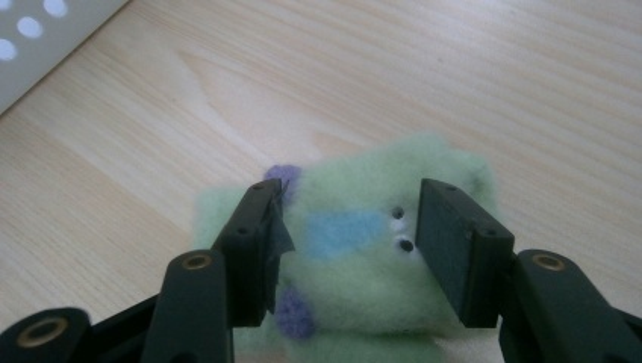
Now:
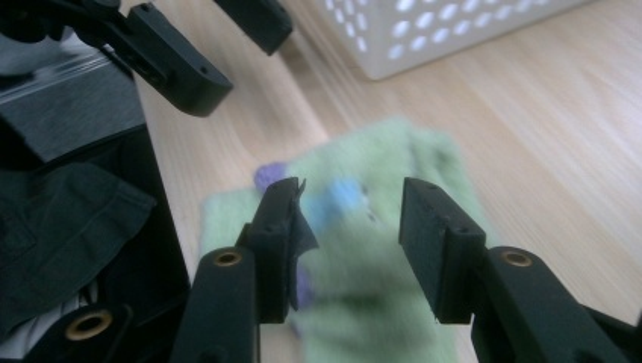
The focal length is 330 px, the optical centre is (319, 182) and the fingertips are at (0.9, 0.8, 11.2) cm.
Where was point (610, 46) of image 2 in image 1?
[208, 7]
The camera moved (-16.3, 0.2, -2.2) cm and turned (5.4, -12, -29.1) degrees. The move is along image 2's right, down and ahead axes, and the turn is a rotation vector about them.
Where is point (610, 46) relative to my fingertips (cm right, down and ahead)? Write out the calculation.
Same point in image 1: (208, 7)
Lens distortion: small
Without the rotation = (208, 7) rotated by (-5.4, 12, 29.1) degrees = (365, 34)
Disparity in x = 365 − 610 = -245 px
Pixels from centre = 365 − 319 = 46 px
Depth = (focal length × move right − pixels from centre × move ahead) ÷ disparity = (330 × (-16.3) − 46 × (-2.2)) ÷ (-245) = (-5379 − (-101.2)) ÷ (-245) = -5277.8 ÷ (-245) = 21.5 cm
Right of the camera ≈ 19.2 cm
Down from the camera ≈ -9.0 cm
Offset = (right, down, depth) − fingertips = (19.2, -9.0, 21.5) − (0.9, 0.8, 11.2) = (18.3, -9.8, 10.3) cm
Between the fingers? no
